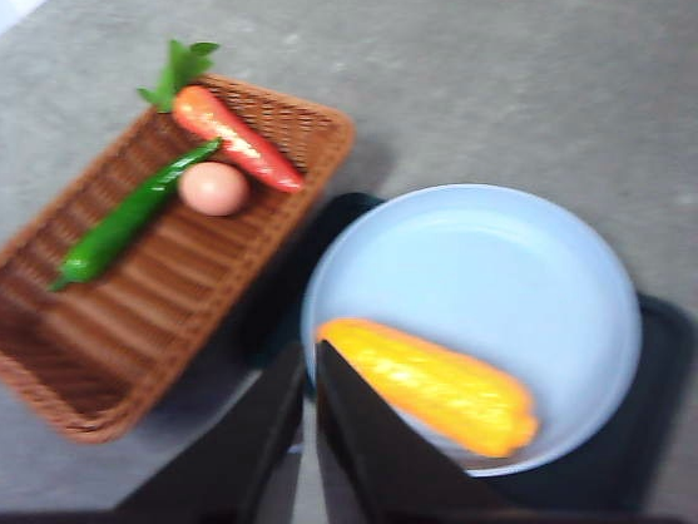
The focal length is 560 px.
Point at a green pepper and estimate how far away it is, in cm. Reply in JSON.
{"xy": [128, 225], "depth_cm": 46.8}
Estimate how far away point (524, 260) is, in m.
0.396
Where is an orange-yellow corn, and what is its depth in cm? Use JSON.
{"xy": [429, 387], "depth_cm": 31.9}
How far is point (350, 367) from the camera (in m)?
0.104
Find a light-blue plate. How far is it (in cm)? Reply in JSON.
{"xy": [485, 262], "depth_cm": 40.3}
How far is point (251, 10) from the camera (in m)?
0.702
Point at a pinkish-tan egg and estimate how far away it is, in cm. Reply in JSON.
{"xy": [212, 188], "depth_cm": 45.7}
